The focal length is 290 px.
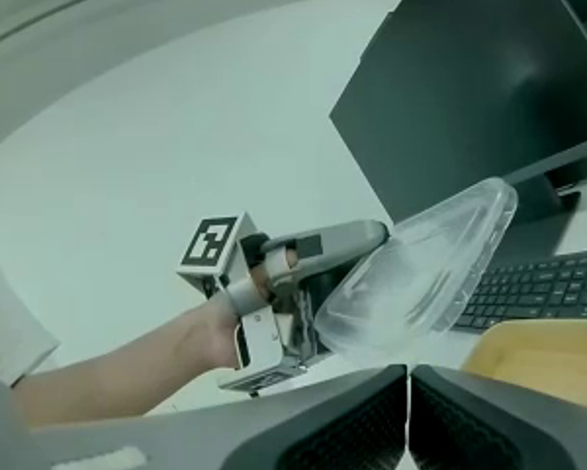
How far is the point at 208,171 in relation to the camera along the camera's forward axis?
1702 mm

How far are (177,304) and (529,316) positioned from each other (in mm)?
1562

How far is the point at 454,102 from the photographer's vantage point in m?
0.34

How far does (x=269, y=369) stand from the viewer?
218 millimetres

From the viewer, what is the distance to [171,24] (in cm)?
187.7

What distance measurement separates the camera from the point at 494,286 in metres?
0.34

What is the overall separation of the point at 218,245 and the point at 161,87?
6.201 feet

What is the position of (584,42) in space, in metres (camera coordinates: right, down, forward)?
(0.257, -0.196, 0.157)

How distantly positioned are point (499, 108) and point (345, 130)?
384 millimetres

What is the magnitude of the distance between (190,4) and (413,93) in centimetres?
230.9

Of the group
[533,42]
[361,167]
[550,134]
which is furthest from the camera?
[361,167]

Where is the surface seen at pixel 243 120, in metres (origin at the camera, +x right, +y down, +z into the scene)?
(-0.320, -0.666, 1.790)

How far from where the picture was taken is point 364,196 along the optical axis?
1.79m

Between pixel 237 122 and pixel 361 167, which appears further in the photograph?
pixel 237 122

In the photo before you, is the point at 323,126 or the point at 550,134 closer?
the point at 550,134

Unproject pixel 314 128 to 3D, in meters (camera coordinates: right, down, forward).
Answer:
(0.103, -0.665, 1.839)

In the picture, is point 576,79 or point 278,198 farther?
point 278,198

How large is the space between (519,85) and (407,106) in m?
0.20

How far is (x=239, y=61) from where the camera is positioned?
1.87 metres

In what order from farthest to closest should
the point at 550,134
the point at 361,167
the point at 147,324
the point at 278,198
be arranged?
the point at 278,198 → the point at 147,324 → the point at 361,167 → the point at 550,134

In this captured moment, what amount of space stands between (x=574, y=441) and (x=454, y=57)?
1.361 ft

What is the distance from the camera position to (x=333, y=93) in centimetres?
191.7

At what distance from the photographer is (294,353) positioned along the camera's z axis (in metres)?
0.24
